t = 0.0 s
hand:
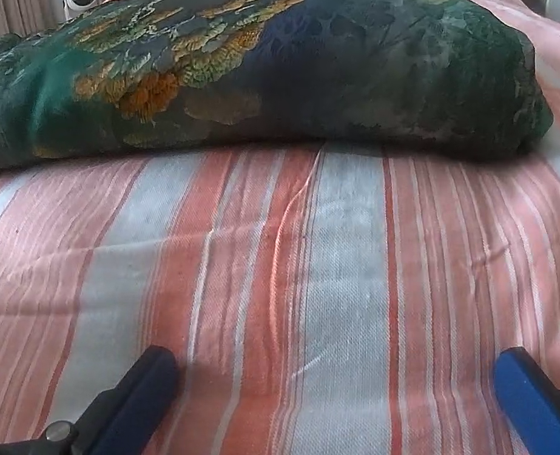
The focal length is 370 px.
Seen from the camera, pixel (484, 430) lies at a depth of 8.2 cm.
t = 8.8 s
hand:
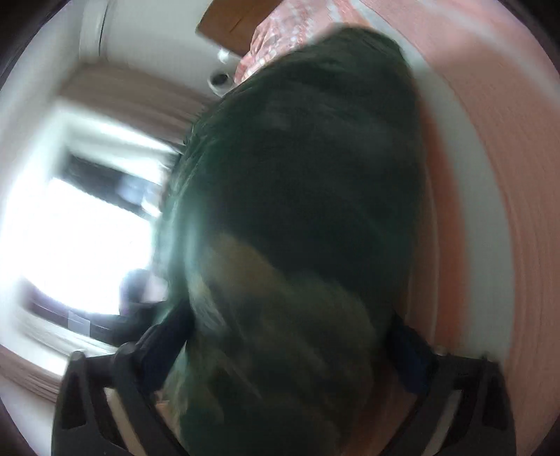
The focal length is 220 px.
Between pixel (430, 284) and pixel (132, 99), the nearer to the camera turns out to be pixel (430, 284).
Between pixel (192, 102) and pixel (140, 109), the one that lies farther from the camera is pixel (192, 102).
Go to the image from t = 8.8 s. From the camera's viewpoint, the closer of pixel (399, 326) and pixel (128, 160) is pixel (399, 326).
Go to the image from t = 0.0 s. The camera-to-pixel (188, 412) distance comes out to 9.9 cm.
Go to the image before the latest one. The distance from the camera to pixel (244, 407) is 9.9 cm.
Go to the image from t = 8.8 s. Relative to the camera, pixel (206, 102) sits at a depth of 180.7 cm.
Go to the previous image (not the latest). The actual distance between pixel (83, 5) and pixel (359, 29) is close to 229.7 cm.
